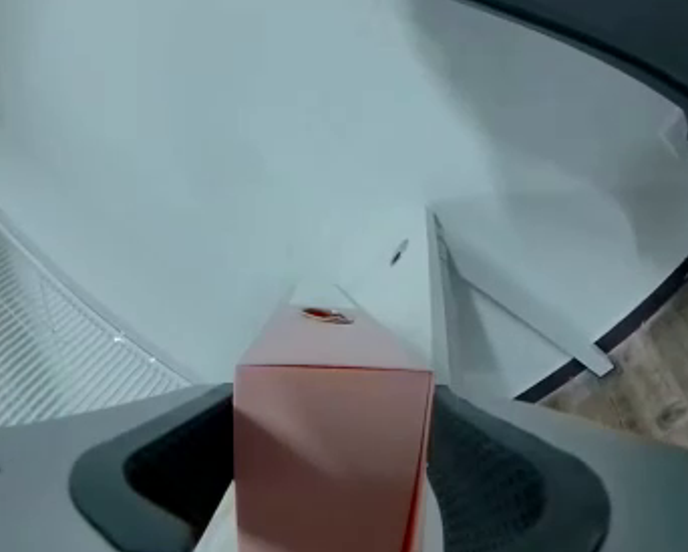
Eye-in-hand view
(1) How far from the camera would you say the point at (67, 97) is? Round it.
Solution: 26 inches.
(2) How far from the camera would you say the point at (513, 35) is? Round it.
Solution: 17 inches.
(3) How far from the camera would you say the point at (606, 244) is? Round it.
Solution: 24 inches.
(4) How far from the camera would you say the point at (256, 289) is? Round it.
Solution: 35 inches.
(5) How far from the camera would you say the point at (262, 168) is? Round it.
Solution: 27 inches.
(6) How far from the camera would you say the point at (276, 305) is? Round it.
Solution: 36 inches.
